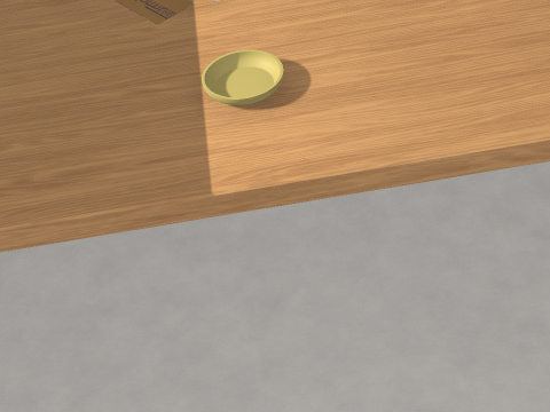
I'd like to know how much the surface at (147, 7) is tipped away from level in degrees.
0 deg
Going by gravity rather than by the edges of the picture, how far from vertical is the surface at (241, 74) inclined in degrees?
90 deg
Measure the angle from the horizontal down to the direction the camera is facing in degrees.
44 deg
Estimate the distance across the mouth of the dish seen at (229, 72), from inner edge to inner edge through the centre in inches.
3.0 inches
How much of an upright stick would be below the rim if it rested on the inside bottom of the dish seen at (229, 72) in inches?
0.5 inches
